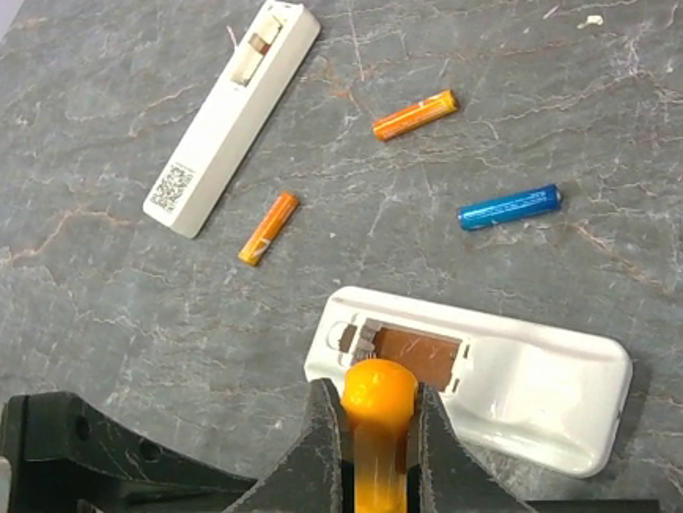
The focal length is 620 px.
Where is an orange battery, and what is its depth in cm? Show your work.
Location: (438, 106)
Edges: (374, 133), (454, 99)
Size in the image = √((454 − 374)² + (133 − 99)²) = 87 px
Actual size ≈ 4.3 cm
Distance from the camera = focal length × actual size ÷ size in the image = 620 × 4.3 ÷ 87 = 30.6 cm
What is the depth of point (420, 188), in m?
0.29
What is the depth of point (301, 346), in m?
0.30
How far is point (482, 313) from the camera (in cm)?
23.5
